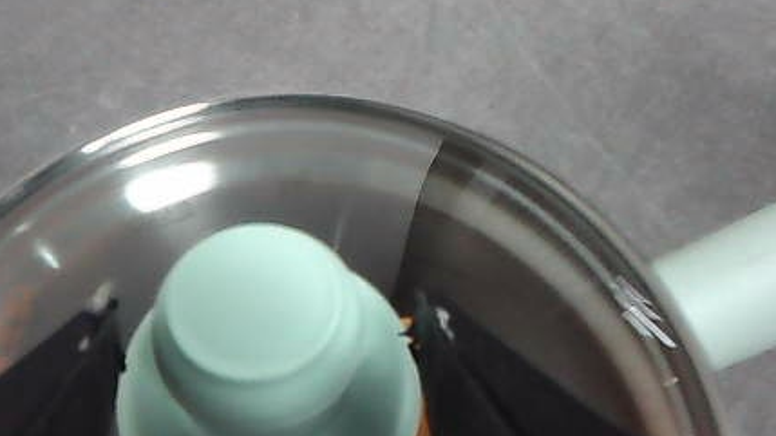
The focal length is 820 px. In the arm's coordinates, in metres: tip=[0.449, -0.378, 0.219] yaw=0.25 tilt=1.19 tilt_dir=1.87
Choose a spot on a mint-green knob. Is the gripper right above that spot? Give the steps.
Mint-green knob: at (268, 389)
Where the gripper would land: (275, 321)
Error right in the image ≈ 0.000 m
Error up in the image ≈ -0.013 m
Image right, in the arm's axes = (cos(yaw), sin(yaw)) = (cos(0.25), sin(0.25)) = (0.969, 0.247)
Image up, in the arm's axes = (-sin(yaw), cos(yaw)) = (-0.247, 0.969)
Move = error right · image right + error up · image up = 0.000 · (0.969, 0.247) + (-0.013) · (-0.247, 0.969) = (0.003, -0.013) m
Target = tip + move = (0.449, -0.378) + (0.003, -0.013) = (0.452, -0.391) m
Distance to move = √(0.003² + (-0.013)²) = 0.013 m
Lined up (within 0.02 m)? 0.013 < 0.02, so yes
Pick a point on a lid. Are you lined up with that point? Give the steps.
Lid: at (422, 203)
Where the gripper would land: (275, 321)
Error right in the image ≈ 0.030 m
Error up in the image ≈ 0.060 m
Image right, in the arm's axes = (cos(yaw), sin(yaw)) = (cos(0.25), sin(0.25)) = (0.969, 0.247)
Image up, in the arm's axes = (-sin(yaw), cos(yaw)) = (-0.247, 0.969)
Move = error right · image right + error up · image up = 0.030 · (0.969, 0.247) + 0.060 · (-0.247, 0.969) = (0.014, 0.066) m
Target = tip + move = (0.449, -0.378) + (0.014, 0.066) = (0.463, -0.312) m
Distance to move = √(0.014² + 0.066²) = 0.067 m
Lined up (within 0.02 m)? 0.067 ≥ 0.02, so no
